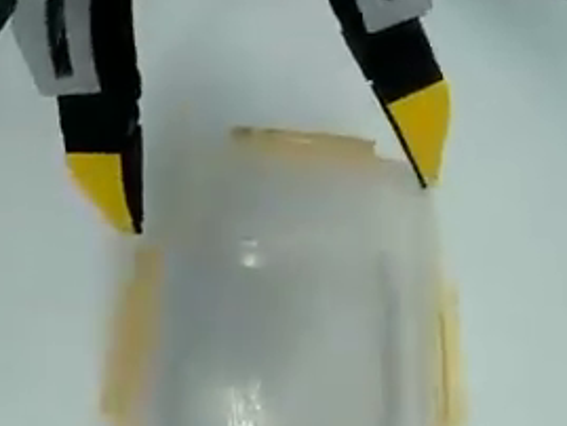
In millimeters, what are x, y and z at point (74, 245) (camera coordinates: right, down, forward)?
(-119, 16, 234)

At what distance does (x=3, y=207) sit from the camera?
0.247m

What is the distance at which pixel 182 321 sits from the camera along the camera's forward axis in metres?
0.207

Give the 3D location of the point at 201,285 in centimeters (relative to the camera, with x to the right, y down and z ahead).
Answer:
(-4.1, 3.6, 21.8)

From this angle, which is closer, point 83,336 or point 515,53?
point 83,336

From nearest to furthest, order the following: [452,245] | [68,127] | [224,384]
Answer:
[68,127], [224,384], [452,245]

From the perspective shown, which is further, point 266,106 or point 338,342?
point 266,106

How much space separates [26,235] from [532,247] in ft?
1.032

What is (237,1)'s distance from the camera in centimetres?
39.0

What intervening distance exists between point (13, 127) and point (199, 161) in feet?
0.510

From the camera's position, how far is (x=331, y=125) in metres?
0.295

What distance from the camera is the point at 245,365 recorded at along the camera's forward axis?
0.197 metres

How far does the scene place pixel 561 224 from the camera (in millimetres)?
267

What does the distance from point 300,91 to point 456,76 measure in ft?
0.458

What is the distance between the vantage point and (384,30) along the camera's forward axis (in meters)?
0.115

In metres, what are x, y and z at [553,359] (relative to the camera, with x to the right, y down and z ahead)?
(0.157, 0.078, 0.211)

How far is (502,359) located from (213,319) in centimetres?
15.6

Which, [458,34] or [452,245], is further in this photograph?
[458,34]

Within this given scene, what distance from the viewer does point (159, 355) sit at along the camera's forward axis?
19.8 cm

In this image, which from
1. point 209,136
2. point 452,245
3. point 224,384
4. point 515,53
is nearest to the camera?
point 224,384

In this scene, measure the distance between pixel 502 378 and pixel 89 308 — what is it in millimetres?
223

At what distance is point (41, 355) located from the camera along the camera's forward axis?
197 millimetres
